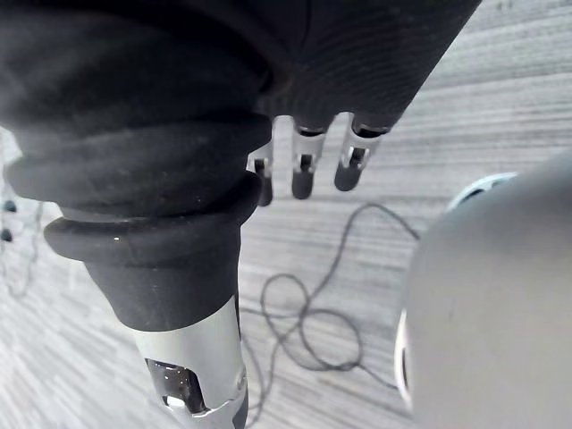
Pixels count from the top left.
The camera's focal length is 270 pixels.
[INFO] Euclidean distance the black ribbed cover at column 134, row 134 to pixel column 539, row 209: 217mm.
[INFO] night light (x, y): Not in the image.
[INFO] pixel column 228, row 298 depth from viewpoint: 68mm.
